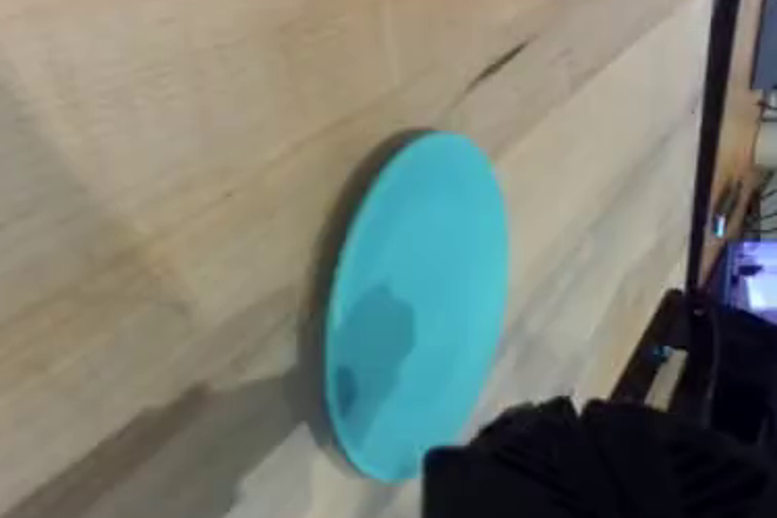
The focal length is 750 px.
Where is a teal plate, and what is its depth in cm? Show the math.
Pixel: (415, 320)
Opposite edges: (377, 477), (457, 136)
Size in pixels = sqrt((457 - 377)^2 + (477 - 136)^2) = 350 px
True size: about 11.1 cm
Distance = focal length * true size / size in pixels = 750 * 11.1 / 350 = 23.8 cm
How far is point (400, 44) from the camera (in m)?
0.21
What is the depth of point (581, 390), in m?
0.45
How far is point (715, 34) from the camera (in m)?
1.36
